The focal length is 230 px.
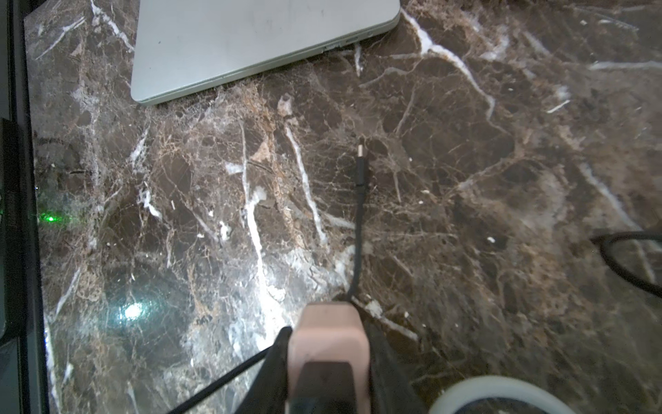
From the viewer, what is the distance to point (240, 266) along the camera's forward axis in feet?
0.488

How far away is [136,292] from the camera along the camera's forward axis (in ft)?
0.532

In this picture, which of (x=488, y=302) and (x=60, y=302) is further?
(x=60, y=302)

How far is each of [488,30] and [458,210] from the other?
4.39 inches

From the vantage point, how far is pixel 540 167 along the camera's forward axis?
124mm

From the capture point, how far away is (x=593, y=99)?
126 mm

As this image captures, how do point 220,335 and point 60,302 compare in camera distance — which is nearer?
point 220,335

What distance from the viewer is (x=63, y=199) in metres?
0.197

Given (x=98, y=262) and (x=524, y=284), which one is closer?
(x=524, y=284)

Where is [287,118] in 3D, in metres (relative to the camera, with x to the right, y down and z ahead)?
(-0.030, -0.057, 0.164)

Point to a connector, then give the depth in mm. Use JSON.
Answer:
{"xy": [361, 148], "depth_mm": 147}

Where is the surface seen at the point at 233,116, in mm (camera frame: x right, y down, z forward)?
(-73, -63, 175)

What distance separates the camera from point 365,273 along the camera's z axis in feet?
0.432

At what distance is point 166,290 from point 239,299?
2.19 inches

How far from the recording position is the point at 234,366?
5.38 inches

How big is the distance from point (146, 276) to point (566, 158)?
0.875ft

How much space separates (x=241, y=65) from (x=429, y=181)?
0.150m

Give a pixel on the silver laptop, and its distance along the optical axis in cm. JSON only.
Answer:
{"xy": [251, 43], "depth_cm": 16.9}

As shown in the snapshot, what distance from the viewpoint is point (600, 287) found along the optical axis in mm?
108

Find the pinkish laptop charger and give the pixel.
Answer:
(328,319)
